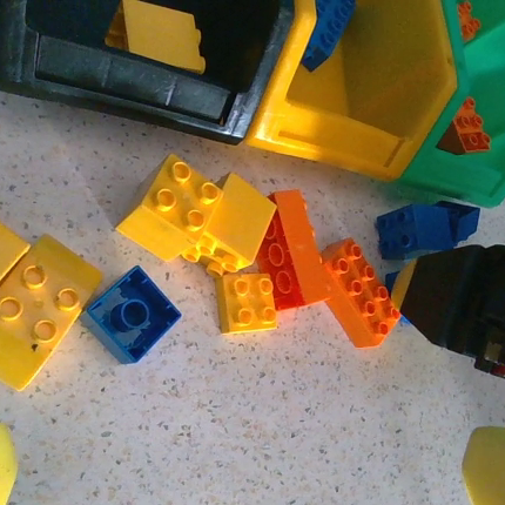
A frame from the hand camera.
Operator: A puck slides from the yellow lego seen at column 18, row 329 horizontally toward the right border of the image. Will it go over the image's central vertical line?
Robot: yes
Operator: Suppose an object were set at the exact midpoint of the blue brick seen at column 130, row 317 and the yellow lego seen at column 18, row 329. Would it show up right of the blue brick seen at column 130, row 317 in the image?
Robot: no
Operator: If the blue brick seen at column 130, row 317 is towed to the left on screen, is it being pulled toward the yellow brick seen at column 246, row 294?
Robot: no
